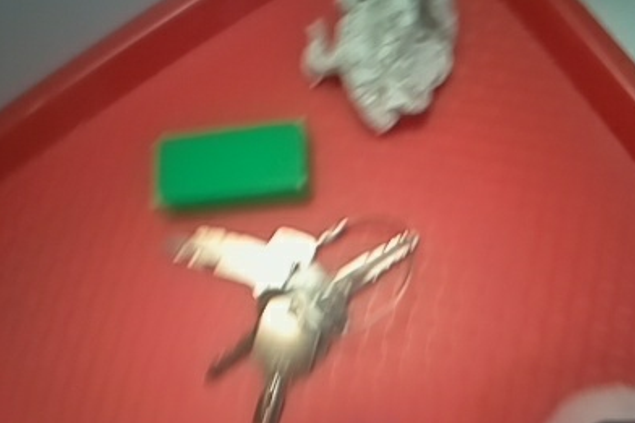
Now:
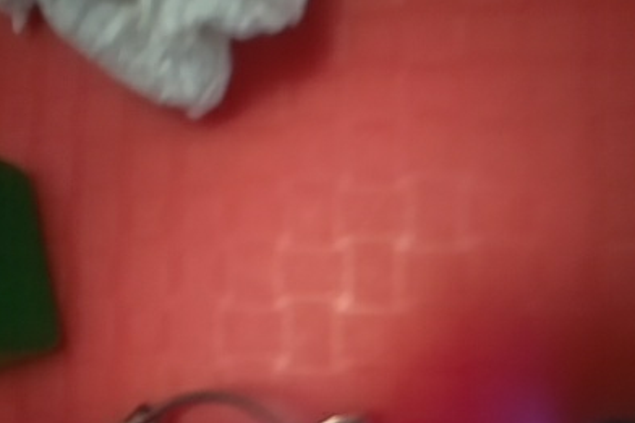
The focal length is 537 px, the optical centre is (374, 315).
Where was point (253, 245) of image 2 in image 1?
[388, 181]
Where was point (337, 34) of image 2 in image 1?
[431, 118]
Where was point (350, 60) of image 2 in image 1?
[434, 128]
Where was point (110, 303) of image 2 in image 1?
[332, 190]
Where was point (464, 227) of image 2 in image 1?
[461, 189]
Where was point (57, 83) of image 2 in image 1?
[324, 109]
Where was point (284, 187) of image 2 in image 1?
[403, 164]
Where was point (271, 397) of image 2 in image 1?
[385, 232]
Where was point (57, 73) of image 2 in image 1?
[324, 106]
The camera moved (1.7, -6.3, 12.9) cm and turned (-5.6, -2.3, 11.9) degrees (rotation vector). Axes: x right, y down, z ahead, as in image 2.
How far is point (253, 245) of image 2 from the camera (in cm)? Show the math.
Same point in image 1: (388, 181)
Lens distortion: small
Corrected for the turn = (388, 181) rotated by (5.6, 2.3, -11.9) degrees = (376, 122)
Disparity in x = 376 - 253 = 123 px
Pixels from centre = 376 - 374 = 2 px
Depth = (focal length * move right - pixels from centre * move ahead) / disparity = (537 * 1.7 - 2 * 12.9) / 123 = (912.9 - 25.8) / 123 = 887.1 / 123 = 7.2 cm
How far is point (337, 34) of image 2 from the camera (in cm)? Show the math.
Same point in image 1: (431, 118)
Lens distortion: small
Corrected for the turn = (431, 118) rotated by (5.6, 2.3, -11.9) degrees = (406, 45)
Disparity in x = 406 - 337 = 69 px
Pixels from centre = 406 - 374 = 32 px
Depth = (focal length * move right - pixels from centre * move ahead) / disparity = (537 * 1.7 - 32 * 12.9) / 69 = (912.9 - 412.8) / 69 = 500.1 / 69 = 7.2 cm
